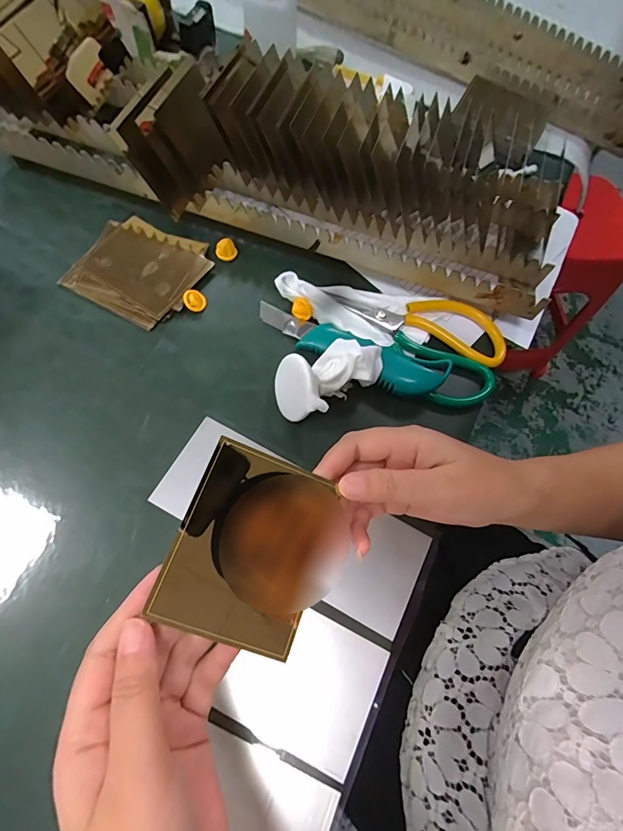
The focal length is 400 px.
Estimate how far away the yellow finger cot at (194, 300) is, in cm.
36.8
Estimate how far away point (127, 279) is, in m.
0.365
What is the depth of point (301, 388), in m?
0.315
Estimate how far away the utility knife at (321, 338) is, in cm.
35.4
